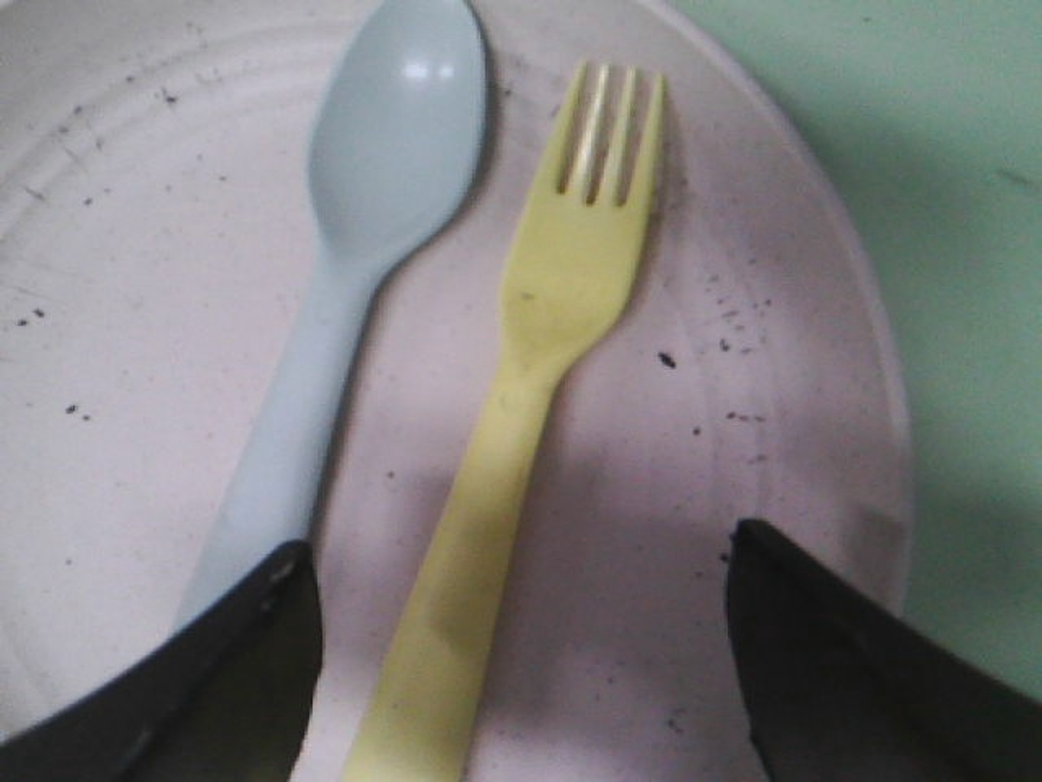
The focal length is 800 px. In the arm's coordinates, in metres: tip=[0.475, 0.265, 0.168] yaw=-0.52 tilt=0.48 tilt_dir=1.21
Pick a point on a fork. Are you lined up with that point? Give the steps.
Fork: at (577, 248)
Where the gripper would land: (550, 562)
Error right in the picture: about 0.007 m
Error up in the picture: about 0.058 m
Picture right, in the arm's axes = (cos(yaw), sin(yaw)) = (cos(-0.52), sin(-0.52)) = (0.868, -0.497)
Picture up, in the arm's axes = (-sin(yaw), cos(yaw)) = (0.497, 0.868)
Move = error right * picture right + error up * picture up = 0.007 * (0.868, -0.497) + 0.058 * (0.497, 0.868) = (0.035, 0.047) m
Goal = tip + move = (0.475, 0.265) + (0.035, 0.047) = (0.510, 0.312) m
Distance to move = sqrt(0.035^2 + 0.047^2) = 0.059 m
Lined up (within 0.02 m)? 0.059 >= 0.02, so no
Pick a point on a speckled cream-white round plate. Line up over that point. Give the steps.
Speckled cream-white round plate: at (739, 395)
Where the gripper would land: (550, 562)
Error right in the picture: about 0.037 m
Error up in the picture: about 0.030 m
Picture right, in the arm's axes = (cos(yaw), sin(yaw)) = (cos(-0.52), sin(-0.52)) = (0.868, -0.497)
Picture up, in the arm's axes = (-sin(yaw), cos(yaw)) = (0.497, 0.868)
Move = error right * picture right + error up * picture up = 0.037 * (0.868, -0.497) + 0.030 * (0.497, 0.868) = (0.047, 0.008) m
Goal = tip + move = (0.475, 0.265) + (0.047, 0.008) = (0.522, 0.273) m
Distance to move = sqrt(0.047^2 + 0.008^2) = 0.048 m
Lined up already (within 0.02 m)? 0.048 >= 0.02, so no
